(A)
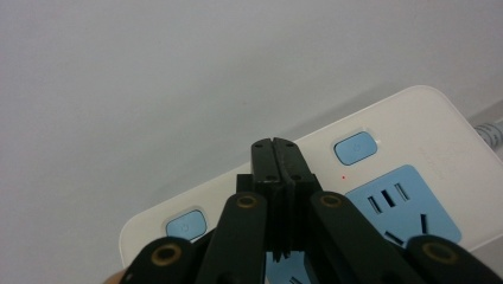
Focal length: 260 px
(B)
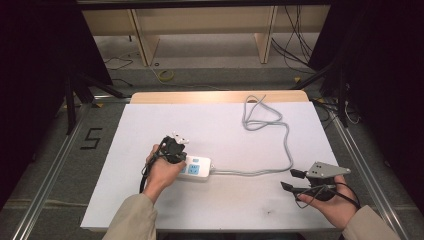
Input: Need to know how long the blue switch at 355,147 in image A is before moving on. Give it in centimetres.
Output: about 1.9cm
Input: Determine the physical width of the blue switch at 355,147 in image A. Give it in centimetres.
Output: about 1.2cm
